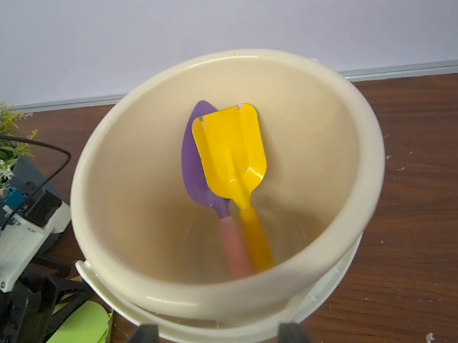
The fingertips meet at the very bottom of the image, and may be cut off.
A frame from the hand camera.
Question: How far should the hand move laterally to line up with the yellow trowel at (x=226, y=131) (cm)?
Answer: 2.0 to the right

